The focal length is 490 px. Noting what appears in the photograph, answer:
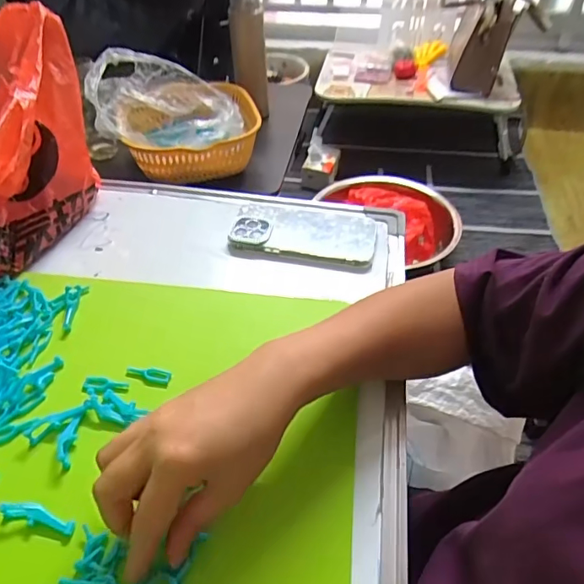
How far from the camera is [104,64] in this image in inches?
29.84

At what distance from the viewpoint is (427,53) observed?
59.59 inches

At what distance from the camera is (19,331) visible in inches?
16.94

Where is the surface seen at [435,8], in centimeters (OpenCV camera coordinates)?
(45.2, -89.2, 154.2)

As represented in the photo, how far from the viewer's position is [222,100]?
2.586 feet

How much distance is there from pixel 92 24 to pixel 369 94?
2.957 feet

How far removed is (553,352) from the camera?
0.33 metres

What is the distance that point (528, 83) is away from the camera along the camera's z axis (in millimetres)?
1511

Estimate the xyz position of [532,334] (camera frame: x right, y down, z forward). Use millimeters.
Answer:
(169, 30, 346)

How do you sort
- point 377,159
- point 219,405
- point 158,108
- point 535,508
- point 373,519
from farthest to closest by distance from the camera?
point 377,159
point 158,108
point 373,519
point 219,405
point 535,508

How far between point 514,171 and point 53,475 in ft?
4.94

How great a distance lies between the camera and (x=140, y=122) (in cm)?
82.2

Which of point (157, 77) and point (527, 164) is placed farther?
point (527, 164)

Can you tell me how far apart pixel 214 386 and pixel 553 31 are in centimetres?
165.2

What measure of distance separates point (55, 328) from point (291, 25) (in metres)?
1.36

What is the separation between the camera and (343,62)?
144.8 centimetres

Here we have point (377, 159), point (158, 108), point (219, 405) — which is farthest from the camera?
point (377, 159)

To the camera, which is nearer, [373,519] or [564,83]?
[373,519]

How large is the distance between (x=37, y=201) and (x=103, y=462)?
12.58 inches

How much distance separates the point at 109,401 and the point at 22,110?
28.5 cm

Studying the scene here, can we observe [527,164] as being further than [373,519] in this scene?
Yes

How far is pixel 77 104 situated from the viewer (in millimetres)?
528

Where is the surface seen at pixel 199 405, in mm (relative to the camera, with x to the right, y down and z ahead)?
(-57, 70, 302)
